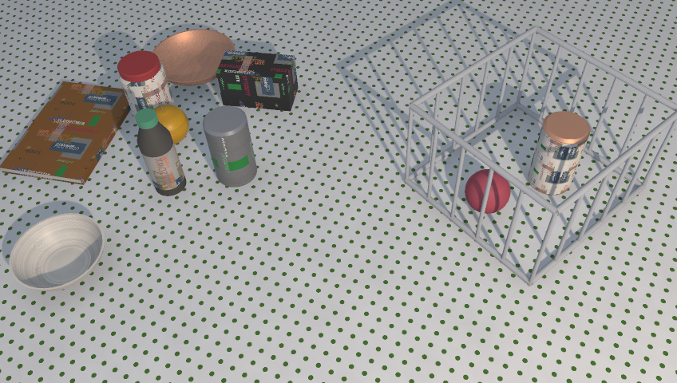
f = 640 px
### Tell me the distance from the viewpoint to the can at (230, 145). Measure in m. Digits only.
0.942

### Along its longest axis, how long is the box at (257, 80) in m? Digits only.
0.141

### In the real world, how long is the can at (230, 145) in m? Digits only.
0.131

